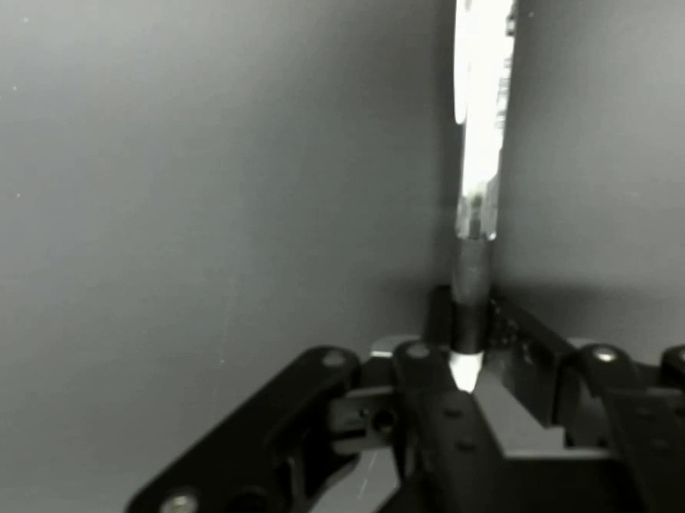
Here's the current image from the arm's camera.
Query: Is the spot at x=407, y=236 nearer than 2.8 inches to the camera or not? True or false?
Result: false
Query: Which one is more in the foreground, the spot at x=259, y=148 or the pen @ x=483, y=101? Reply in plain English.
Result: Comparing the spot at x=259, y=148 and the pen @ x=483, y=101, the smaller distance from the camera belongs to the pen @ x=483, y=101.
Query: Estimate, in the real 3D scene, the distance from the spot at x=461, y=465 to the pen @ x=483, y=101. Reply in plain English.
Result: distance from the spot at x=461, y=465 to the pen @ x=483, y=101 is roughly 3.6 inches
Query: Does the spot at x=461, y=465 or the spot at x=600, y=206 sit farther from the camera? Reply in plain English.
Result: Of the pair the spot at x=461, y=465 and the spot at x=600, y=206, the one farther out is the spot at x=600, y=206.
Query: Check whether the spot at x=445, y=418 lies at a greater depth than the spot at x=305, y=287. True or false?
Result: false
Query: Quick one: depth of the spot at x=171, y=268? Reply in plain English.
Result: The camera sees the spot at x=171, y=268 at a depth of 7.1 inches.
